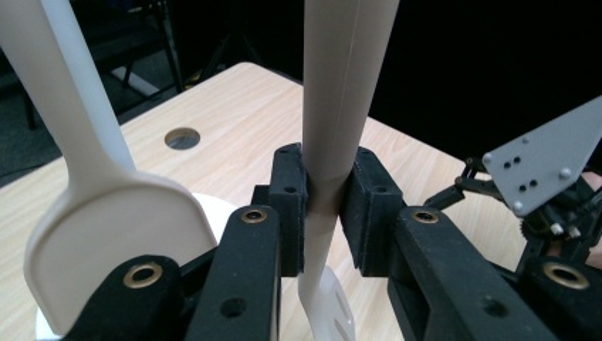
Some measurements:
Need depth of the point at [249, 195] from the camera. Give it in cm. About 39.5 cm.
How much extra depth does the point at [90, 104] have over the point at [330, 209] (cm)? About 2.3 cm.
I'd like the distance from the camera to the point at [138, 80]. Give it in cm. About 154.8 cm.
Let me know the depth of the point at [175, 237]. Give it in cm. About 19.1 cm.
